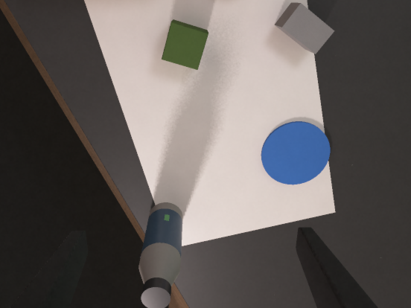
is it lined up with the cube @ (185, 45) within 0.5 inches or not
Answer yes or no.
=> No
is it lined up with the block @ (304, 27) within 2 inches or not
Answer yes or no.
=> No
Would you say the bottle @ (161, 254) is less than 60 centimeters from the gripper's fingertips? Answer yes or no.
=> Yes
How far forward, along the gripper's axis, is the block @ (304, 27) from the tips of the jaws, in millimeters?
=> 286 millimeters
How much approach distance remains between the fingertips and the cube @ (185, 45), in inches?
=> 11.2 inches
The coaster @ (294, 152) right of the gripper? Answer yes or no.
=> Yes
